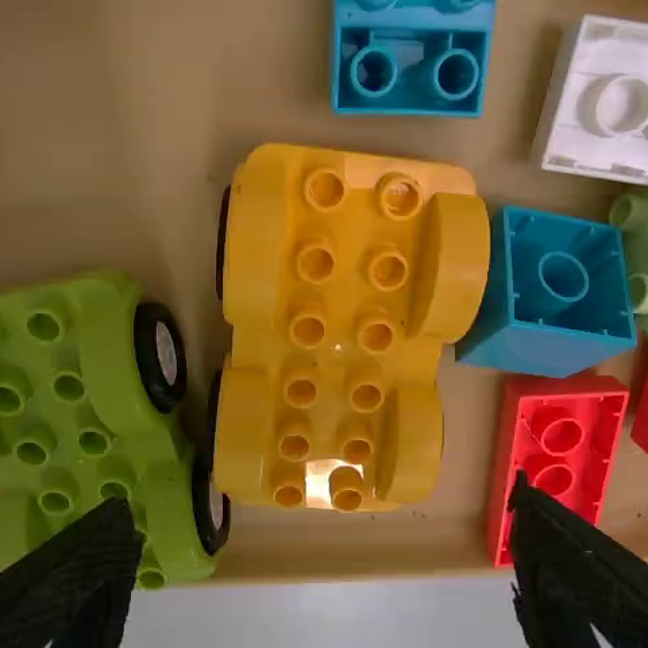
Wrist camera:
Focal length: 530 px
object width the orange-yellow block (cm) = 5
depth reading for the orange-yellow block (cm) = 12
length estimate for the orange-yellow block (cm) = 9
